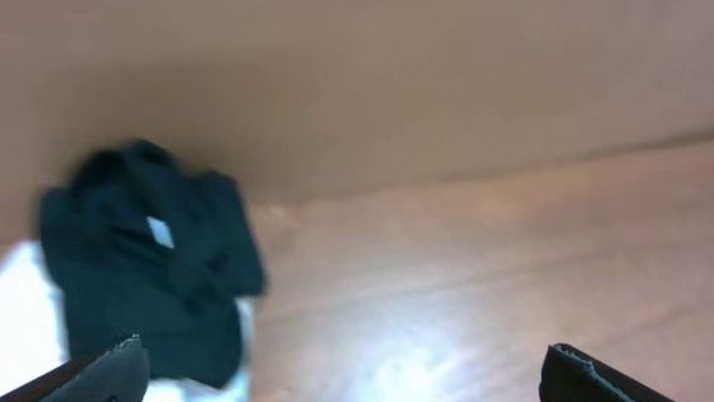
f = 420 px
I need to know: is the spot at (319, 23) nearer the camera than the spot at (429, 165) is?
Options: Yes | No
Yes

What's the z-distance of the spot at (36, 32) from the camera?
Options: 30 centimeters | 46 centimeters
30 centimeters

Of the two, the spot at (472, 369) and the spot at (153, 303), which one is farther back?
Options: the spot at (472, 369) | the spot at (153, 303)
the spot at (472, 369)

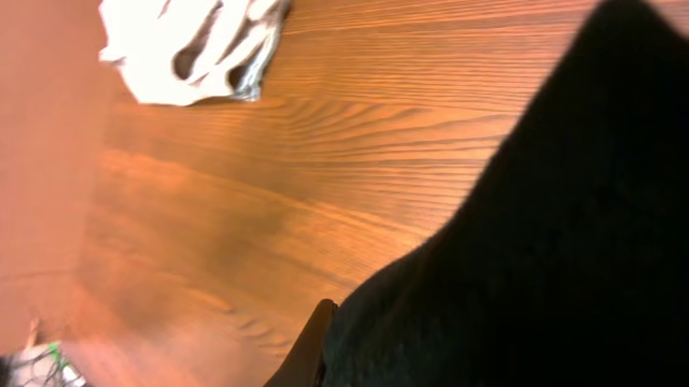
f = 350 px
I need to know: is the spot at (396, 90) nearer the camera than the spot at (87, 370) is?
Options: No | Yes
Yes

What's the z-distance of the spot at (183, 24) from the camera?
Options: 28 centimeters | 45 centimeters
45 centimeters

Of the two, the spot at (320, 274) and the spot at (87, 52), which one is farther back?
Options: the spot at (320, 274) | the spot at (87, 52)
the spot at (87, 52)

